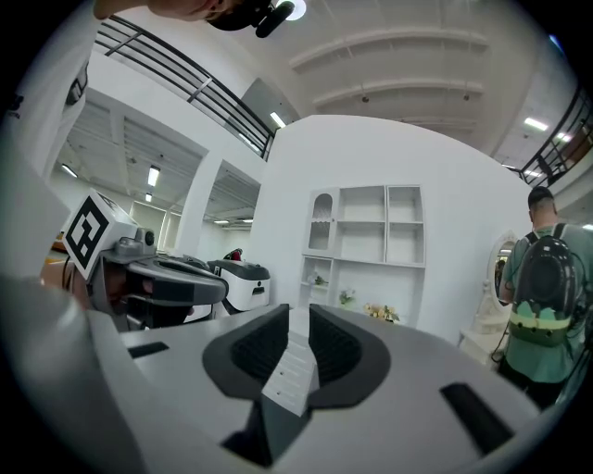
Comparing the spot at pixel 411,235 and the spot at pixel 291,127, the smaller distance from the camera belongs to the spot at pixel 411,235.
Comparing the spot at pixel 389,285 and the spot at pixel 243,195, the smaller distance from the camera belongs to the spot at pixel 389,285.
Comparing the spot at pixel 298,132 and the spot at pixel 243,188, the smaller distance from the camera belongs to the spot at pixel 298,132.
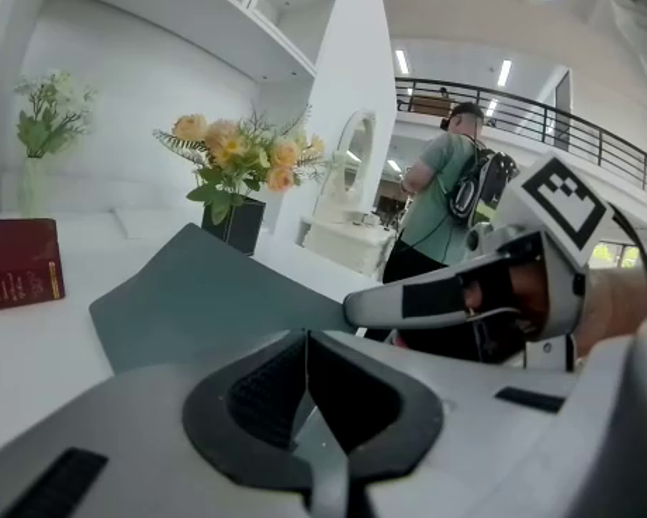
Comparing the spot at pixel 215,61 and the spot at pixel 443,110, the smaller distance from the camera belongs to the spot at pixel 215,61.
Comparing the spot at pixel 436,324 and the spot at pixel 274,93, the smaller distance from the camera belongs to the spot at pixel 436,324.
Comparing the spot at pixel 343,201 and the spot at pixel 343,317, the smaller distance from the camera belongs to the spot at pixel 343,317.
